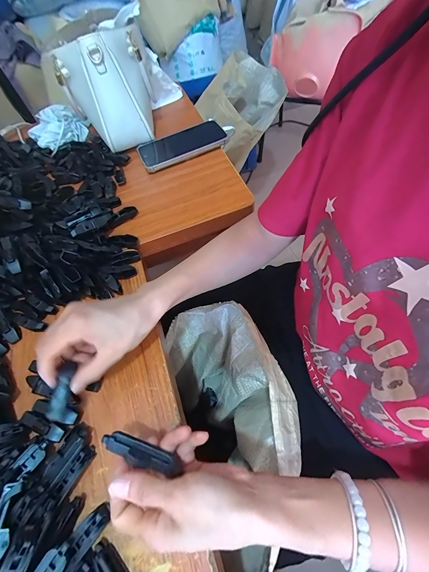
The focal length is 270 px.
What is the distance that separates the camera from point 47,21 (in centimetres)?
123.7

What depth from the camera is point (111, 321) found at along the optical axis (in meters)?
0.254

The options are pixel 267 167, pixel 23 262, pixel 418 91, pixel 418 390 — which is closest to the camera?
pixel 418 91

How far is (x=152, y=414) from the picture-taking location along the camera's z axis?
0.287 meters

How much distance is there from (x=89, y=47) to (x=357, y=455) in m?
0.684

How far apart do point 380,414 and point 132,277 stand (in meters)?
0.322

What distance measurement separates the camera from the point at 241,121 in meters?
0.707

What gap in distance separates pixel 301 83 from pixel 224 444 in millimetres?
1254

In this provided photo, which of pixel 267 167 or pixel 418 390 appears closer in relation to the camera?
pixel 418 390

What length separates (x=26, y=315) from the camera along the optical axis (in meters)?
0.349

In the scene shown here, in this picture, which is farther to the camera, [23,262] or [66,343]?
[23,262]

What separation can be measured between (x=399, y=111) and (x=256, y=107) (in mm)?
878

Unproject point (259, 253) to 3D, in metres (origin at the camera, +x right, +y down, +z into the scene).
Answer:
(0.061, -0.045, 0.362)

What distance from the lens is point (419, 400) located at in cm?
17.4

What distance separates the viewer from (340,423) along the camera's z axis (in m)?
0.354

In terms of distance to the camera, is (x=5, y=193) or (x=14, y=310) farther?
(x=5, y=193)

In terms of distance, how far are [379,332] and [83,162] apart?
55.6cm

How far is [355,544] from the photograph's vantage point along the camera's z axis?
0.191 m

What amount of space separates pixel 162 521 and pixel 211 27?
5.709ft

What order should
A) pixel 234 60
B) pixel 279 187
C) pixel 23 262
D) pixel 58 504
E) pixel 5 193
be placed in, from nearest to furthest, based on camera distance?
pixel 58 504
pixel 279 187
pixel 23 262
pixel 5 193
pixel 234 60

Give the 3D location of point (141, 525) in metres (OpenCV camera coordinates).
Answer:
(-0.055, 0.179, 0.199)

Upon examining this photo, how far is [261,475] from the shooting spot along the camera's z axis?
0.723 ft

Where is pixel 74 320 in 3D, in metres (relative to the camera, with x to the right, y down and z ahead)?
(-0.127, 0.031, 0.240)
